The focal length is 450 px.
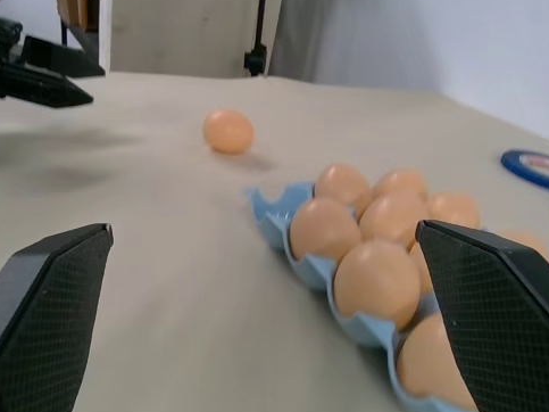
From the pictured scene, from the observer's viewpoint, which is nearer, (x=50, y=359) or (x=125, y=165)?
(x=50, y=359)

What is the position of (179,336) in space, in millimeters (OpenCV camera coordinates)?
(-47, 64, 218)

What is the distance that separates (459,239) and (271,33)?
1228 millimetres

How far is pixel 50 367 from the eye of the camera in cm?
6.8

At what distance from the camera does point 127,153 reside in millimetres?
400

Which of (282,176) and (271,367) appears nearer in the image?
(271,367)

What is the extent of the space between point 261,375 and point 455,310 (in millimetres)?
137

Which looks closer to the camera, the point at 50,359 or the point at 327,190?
the point at 50,359

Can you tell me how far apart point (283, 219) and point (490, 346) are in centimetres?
20.3

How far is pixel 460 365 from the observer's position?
88 millimetres

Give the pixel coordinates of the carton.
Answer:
(274, 214)

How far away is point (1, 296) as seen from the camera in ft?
0.209

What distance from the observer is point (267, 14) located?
3.891ft

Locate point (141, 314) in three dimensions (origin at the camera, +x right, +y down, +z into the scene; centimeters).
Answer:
(-6.8, 5.6, 22.6)

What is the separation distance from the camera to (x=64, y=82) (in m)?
0.358

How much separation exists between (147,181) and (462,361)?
0.309 m

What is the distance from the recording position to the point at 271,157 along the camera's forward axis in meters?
0.459

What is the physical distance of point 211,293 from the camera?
0.253 metres
